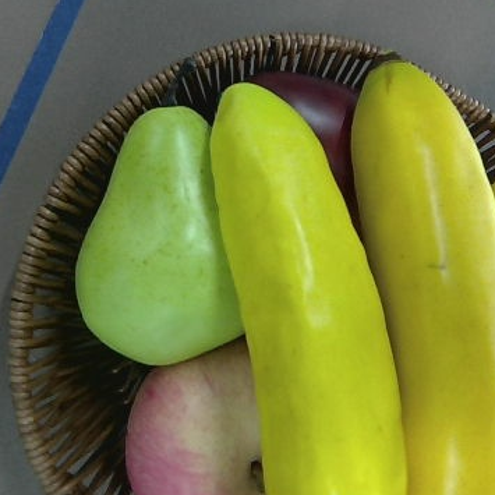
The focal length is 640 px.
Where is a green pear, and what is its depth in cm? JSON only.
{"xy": [154, 283], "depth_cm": 21.0}
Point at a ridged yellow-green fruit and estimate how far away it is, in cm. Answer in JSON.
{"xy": [430, 218], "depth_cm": 19.3}
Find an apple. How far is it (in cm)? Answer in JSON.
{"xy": [194, 434], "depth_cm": 21.2}
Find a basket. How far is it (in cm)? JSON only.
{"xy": [73, 388], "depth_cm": 25.1}
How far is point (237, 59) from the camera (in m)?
0.255
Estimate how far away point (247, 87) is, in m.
0.220
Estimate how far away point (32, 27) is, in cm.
27.4
